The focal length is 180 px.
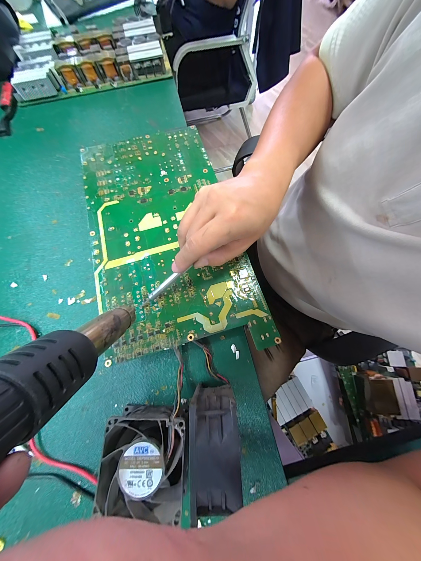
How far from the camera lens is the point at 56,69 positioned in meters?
0.37

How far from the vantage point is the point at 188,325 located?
210 millimetres

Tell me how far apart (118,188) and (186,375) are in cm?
28.3

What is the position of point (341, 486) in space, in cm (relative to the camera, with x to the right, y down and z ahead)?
(9.0, 14.1, 12.3)

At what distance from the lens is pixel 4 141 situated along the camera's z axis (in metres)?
0.36

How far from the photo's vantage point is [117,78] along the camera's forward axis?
39.2 centimetres

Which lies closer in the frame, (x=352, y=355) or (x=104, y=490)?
(x=104, y=490)

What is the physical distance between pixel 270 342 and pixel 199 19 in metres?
1.23

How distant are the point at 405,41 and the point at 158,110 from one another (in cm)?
38.8

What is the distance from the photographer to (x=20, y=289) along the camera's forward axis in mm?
265

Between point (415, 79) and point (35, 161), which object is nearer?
point (415, 79)

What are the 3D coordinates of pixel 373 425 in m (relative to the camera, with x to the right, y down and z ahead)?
(0.505, 0.450, 0.552)

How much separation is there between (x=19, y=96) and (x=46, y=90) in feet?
0.19

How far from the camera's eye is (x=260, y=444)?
0.662 feet

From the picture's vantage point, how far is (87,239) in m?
0.29

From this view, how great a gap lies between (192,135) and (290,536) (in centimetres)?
42.9

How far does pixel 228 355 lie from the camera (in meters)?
0.23

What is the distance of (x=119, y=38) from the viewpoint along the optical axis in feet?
1.29

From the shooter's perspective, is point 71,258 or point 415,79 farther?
point 71,258

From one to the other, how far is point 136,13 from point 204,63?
0.51 meters

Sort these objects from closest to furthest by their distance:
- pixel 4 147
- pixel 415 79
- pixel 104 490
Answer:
pixel 415 79
pixel 104 490
pixel 4 147

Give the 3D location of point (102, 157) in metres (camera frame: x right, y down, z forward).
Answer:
(-0.174, -0.199, 0.289)

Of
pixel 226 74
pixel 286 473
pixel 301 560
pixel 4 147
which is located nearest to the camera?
pixel 301 560
